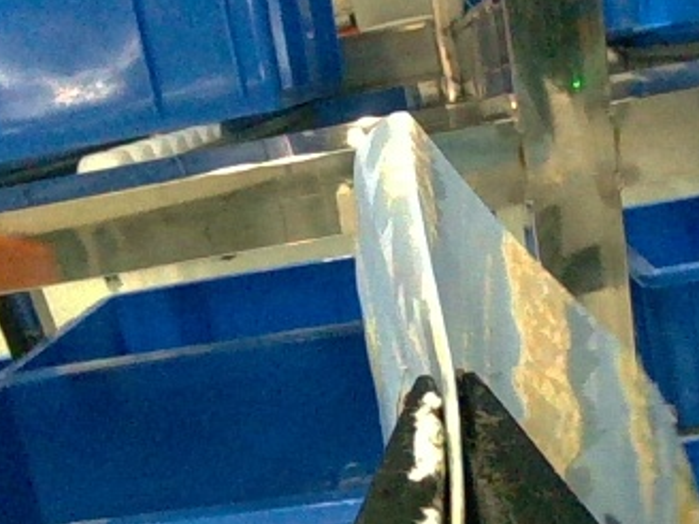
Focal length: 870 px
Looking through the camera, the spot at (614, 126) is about 349 mm away.
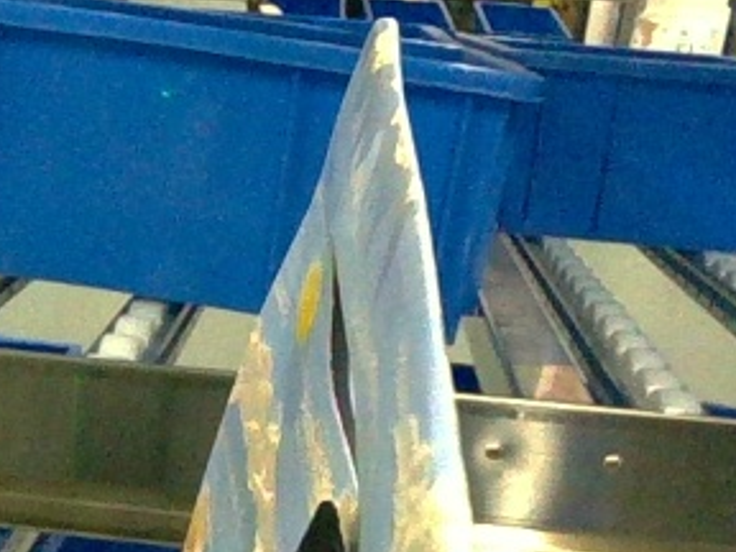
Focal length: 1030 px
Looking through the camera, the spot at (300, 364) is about 137 mm away.
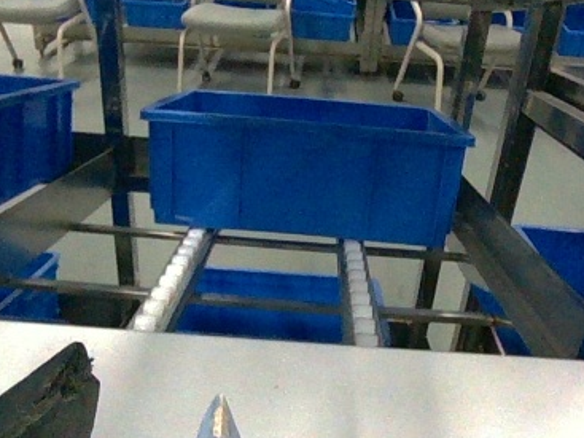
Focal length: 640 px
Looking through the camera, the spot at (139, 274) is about 1373 mm away.
